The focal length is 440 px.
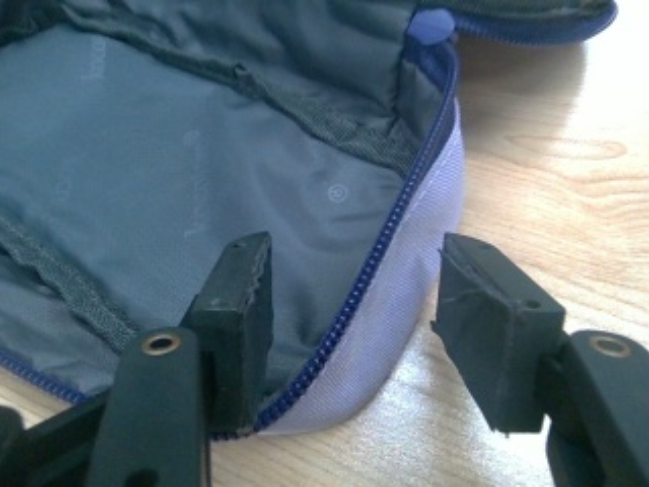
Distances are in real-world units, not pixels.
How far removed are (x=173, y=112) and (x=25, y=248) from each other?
68mm

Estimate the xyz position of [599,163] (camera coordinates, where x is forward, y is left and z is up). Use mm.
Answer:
(141, -88, 26)

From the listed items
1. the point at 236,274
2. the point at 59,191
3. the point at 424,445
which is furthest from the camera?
the point at 59,191

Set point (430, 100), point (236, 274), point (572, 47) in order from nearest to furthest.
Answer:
point (236, 274) < point (430, 100) < point (572, 47)

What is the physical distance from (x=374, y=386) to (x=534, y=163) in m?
0.09

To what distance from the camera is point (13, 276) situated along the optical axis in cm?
12.5

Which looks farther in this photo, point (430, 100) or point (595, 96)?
point (595, 96)

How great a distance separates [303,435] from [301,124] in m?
0.10

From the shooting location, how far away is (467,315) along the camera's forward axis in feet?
0.27

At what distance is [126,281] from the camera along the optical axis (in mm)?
130

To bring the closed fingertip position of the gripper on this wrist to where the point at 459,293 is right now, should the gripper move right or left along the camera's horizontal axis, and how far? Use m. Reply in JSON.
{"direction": "right", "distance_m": 0.018}

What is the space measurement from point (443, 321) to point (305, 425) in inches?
1.61

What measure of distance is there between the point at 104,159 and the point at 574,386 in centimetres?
15.4

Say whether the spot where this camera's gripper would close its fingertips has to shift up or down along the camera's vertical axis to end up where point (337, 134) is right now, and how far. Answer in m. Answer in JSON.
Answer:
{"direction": "up", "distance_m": 0.043}

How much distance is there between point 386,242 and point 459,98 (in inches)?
4.11

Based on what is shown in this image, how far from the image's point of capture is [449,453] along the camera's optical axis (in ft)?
0.34

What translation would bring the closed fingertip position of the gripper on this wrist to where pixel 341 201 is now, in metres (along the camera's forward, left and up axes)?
(0.024, 0.002, 0.019)

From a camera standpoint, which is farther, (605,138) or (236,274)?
(605,138)

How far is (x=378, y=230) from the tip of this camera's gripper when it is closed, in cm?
2.3

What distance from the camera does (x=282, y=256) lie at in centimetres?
12.8

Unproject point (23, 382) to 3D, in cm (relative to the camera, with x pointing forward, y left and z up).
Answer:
(12.4, 8.6, -4.0)

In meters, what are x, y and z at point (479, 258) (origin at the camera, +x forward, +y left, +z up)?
(0.083, -0.029, -0.003)

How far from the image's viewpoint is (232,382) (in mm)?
71

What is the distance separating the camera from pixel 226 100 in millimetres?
163

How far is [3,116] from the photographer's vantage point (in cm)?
16.6

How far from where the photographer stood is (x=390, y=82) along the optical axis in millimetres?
138

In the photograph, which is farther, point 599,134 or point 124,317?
point 599,134
